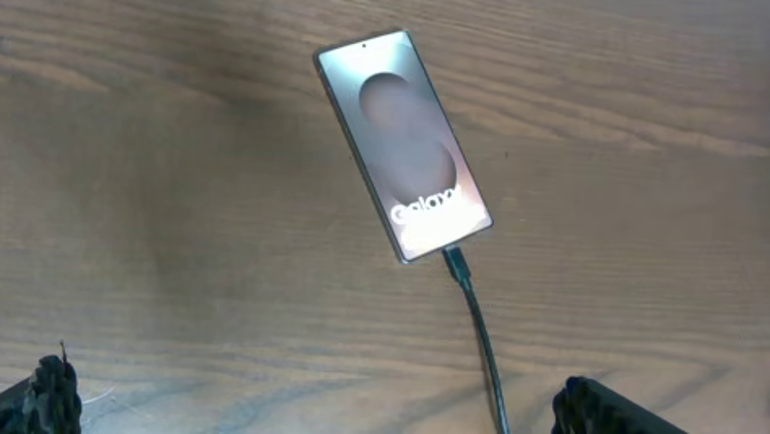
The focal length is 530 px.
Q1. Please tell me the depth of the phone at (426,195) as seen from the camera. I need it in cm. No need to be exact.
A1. I'd estimate 37cm.

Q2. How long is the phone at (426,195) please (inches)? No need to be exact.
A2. I'd say 6in.

